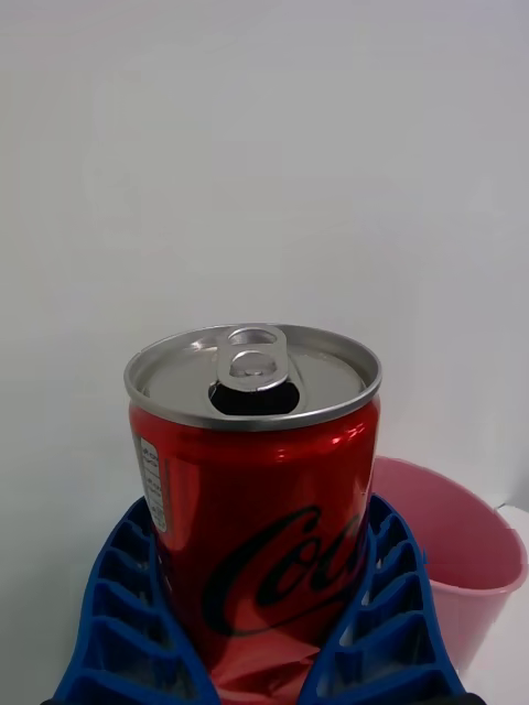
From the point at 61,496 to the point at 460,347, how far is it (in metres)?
0.411

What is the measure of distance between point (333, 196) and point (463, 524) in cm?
32.5

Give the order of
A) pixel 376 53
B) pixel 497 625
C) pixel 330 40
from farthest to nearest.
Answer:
pixel 497 625 > pixel 376 53 > pixel 330 40

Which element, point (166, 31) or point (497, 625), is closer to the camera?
point (166, 31)

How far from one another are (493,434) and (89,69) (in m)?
0.659

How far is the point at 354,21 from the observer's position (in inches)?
10.02

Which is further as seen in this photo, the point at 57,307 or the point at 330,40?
the point at 330,40

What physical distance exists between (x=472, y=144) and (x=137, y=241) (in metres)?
0.302

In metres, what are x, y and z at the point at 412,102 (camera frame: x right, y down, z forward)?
(0.106, -0.179, 0.305)

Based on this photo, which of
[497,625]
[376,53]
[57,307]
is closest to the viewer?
[57,307]

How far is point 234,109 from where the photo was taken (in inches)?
9.08

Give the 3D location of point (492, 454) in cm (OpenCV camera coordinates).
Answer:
(35.4, 15.4, 66.6)

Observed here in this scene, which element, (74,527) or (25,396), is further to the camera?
(74,527)

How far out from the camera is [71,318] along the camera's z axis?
0.219 metres

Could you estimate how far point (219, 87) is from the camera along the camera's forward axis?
0.729 ft

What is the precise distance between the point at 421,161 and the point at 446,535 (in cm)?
34.1

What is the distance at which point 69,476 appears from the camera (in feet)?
0.825

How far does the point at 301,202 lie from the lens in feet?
0.912

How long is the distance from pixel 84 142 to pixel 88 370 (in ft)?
0.371

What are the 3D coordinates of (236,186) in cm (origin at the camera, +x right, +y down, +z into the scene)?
(-1.5, -9.6, 24.7)

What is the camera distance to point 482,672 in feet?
1.591

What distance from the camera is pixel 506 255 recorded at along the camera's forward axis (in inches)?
17.91

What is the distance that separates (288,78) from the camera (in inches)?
9.54
